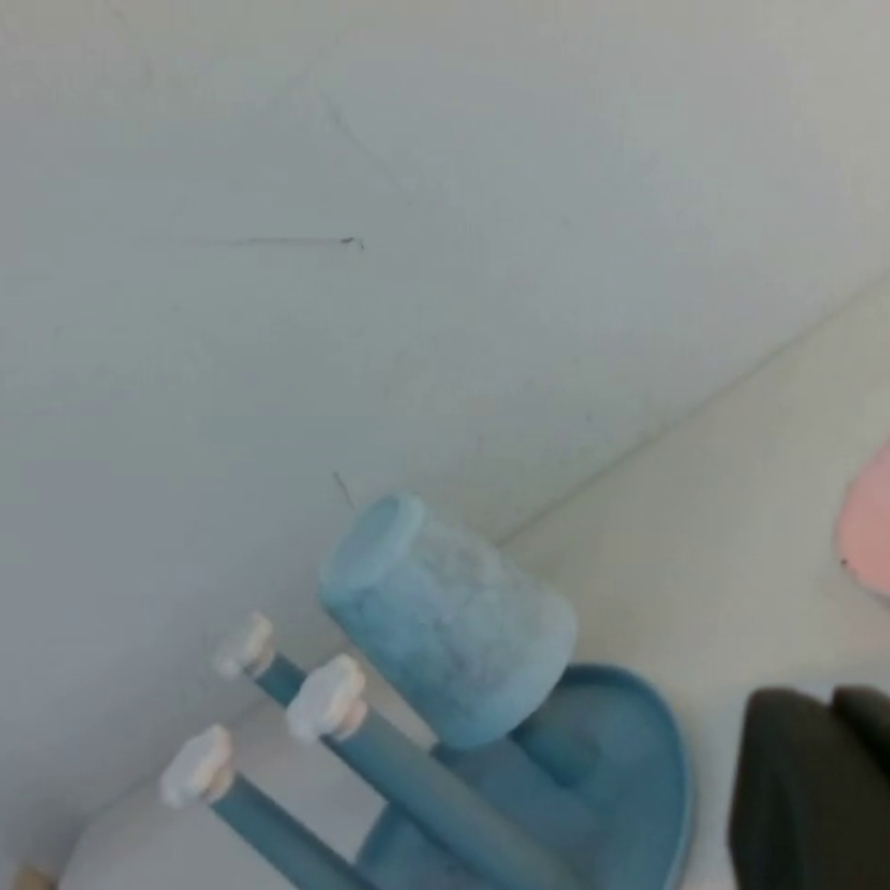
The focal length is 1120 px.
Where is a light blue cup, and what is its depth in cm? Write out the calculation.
Location: (470, 638)
Opposite edges: (337, 547), (544, 701)
Apparent span = sqrt((544 - 337)**2 + (701 - 547)**2) = 258 px
Physical span ~ 9.9 cm
Depth = focal length * physical span / apparent span = 1120 * 9.9 / 258 = 43.0 cm
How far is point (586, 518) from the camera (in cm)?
63.1
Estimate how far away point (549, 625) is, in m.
0.435
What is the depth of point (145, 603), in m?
0.746
